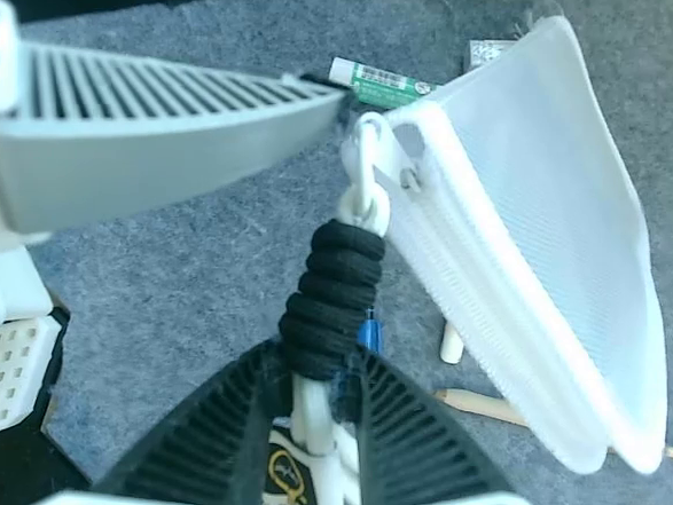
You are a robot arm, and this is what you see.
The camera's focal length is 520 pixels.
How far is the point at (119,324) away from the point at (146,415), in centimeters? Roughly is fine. 5 cm
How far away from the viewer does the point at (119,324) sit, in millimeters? 283 mm
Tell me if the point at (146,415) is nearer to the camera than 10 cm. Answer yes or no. no
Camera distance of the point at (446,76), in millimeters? 300 mm
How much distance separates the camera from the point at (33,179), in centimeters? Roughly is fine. 7 cm
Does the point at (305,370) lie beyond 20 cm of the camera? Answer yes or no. no
